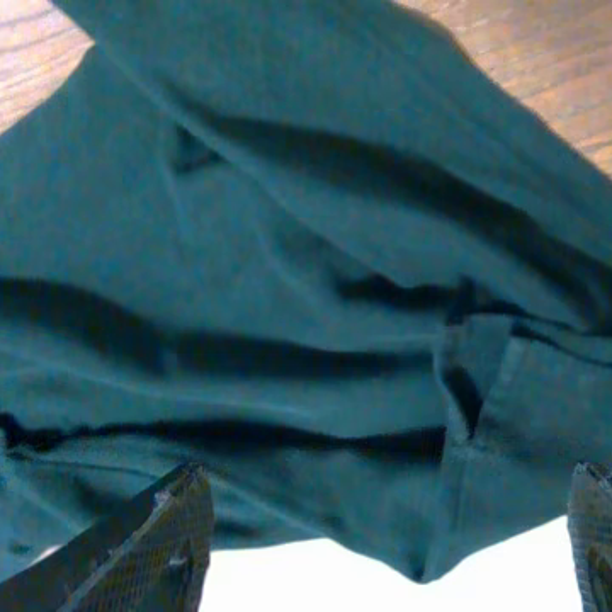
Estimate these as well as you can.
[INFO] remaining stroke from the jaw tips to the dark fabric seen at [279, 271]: 16.9 cm
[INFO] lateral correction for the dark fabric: left
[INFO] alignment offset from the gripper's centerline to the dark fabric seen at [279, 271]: 5.2 cm left; 2.2 cm down
